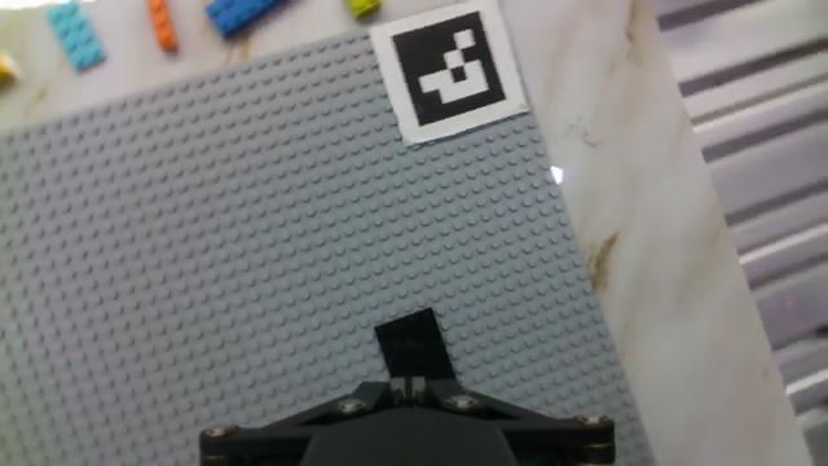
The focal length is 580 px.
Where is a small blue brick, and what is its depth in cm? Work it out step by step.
Location: (70, 25)
Opposite edges: (61, 42), (90, 27)
Apparent size = sqrt((90 - 61)^2 + (42 - 27)^2) = 33 px
Real size: about 1.6 cm
Distance = focal length * real size / apparent size = 580 * 1.6 / 33 = 28.1 cm
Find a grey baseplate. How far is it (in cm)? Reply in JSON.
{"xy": [234, 225], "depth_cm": 30.0}
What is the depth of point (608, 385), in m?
0.319
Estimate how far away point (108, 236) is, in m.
0.294
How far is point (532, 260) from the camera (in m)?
0.316
